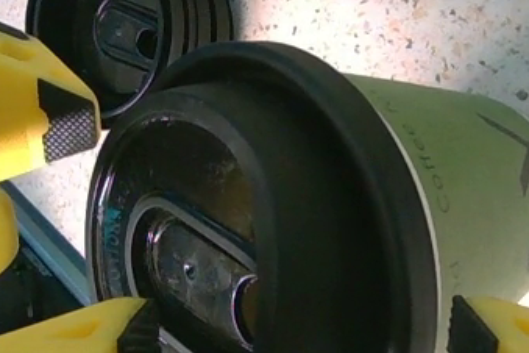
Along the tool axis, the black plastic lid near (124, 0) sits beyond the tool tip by 20.5 centimeters.
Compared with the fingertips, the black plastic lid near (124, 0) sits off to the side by 8.1 centimeters to the left.
